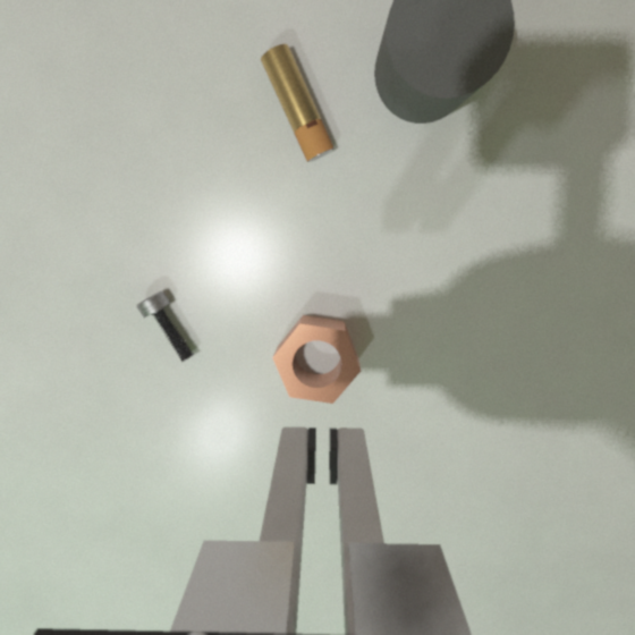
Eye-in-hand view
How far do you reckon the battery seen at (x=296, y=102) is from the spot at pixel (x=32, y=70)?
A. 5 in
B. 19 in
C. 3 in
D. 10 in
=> A
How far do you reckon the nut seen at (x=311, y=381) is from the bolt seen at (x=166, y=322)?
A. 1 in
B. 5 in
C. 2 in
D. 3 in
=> D
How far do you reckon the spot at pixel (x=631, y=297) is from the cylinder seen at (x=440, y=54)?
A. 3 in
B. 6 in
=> B
